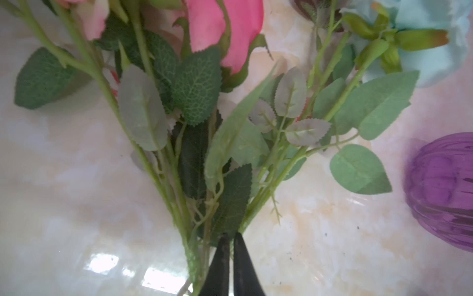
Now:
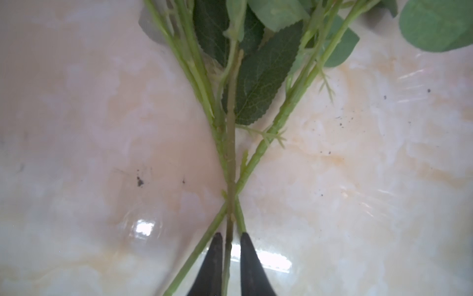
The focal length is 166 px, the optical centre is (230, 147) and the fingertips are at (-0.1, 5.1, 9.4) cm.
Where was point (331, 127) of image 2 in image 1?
[283, 261]
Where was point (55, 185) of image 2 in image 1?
out of view
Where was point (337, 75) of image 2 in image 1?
[289, 219]
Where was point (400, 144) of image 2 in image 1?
[337, 272]
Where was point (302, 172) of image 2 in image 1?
out of view
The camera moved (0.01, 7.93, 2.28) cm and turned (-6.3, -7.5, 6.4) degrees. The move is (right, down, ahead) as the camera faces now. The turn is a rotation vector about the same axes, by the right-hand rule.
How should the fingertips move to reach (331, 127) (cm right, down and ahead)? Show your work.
Same point in image 1: (283, 261)
Lens distortion: small, but non-square pixels can throw off triangulation
Depth by eye ≈ 11.4 cm
Right of the camera = (x - centre x) · depth / focal length = (331 - 230) · 11.4 / 166 = 6.9 cm
Down from the camera = (y - centre y) · depth / focal length = (127 - 147) · 11.4 / 166 = -1.4 cm
Offset = (right, down, depth) - fingertips = (6.9, -1.4, 11.4) - (-0.1, 5.1, 9.4) = (7.0, -6.5, 2.0) cm
Between the fingers? no
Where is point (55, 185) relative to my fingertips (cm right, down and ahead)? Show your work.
Same point in image 1: out of view, so can't triangulate
Depth by eye ≈ 9.2 cm
Right of the camera ≈ -9.8 cm
Down from the camera ≈ 1.9 cm
Offset = (right, down, depth) - fingertips = (-9.8, 1.9, 9.2) - (-0.1, 5.1, 9.4) = (-9.7, -3.2, -0.2) cm
Between the fingers? no
